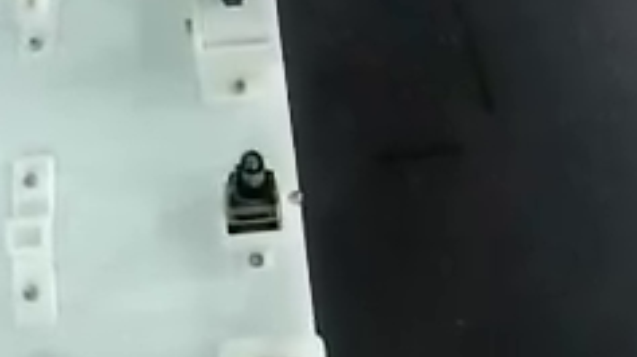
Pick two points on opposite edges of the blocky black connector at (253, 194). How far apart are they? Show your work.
Physical span: about 2.5 cm
Endpoints: (253, 151), (253, 232)
Apparent span = 232 - 151 = 81 px
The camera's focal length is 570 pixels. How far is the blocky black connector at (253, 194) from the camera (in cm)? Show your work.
Depth = focal length * physical span / apparent span = 570 * 2.5 / 81 = 17.6 cm
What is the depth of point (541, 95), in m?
0.224
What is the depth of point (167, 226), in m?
0.189
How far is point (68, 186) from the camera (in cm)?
18.8
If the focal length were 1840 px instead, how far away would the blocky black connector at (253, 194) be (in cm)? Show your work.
Depth = focal length * physical span / apparent span = 1840 * 2.5 / 81 = 56.8 cm
